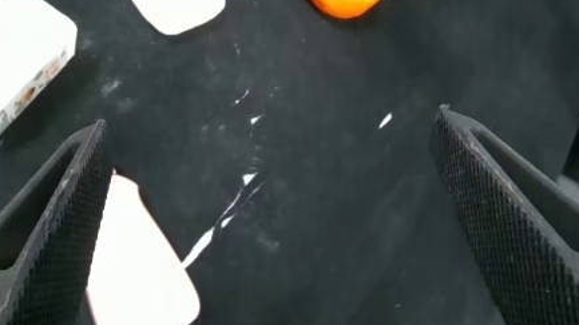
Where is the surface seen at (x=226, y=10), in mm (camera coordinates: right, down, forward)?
(-50, -121, 334)

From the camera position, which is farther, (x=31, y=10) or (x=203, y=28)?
(x=203, y=28)

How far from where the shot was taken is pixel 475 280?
1.287 feet

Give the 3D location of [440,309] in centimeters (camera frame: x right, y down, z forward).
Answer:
(11.8, 11.6, 36.4)

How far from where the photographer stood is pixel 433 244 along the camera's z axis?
1.240 feet

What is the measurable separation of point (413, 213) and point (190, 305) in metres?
0.205

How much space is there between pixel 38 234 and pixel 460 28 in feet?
1.627

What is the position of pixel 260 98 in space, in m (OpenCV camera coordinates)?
(-0.023, -0.049, 0.327)

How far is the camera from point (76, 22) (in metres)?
0.270

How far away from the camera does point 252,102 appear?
32.3cm

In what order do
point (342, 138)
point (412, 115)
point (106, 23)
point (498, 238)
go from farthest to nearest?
point (412, 115)
point (342, 138)
point (106, 23)
point (498, 238)

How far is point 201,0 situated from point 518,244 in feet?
0.932

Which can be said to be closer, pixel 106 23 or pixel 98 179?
pixel 98 179

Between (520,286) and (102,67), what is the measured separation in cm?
26.1

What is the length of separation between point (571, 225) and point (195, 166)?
0.228 metres

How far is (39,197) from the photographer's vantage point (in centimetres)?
8.5

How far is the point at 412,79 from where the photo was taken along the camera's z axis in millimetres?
422

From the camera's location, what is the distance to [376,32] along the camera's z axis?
1.367ft

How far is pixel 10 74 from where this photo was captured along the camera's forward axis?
20.6 centimetres

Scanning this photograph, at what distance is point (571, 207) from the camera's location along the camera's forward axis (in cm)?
9.1

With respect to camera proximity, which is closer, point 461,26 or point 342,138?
point 342,138

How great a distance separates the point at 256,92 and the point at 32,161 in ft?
0.533

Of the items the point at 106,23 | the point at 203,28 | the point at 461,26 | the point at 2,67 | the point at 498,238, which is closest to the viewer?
the point at 498,238
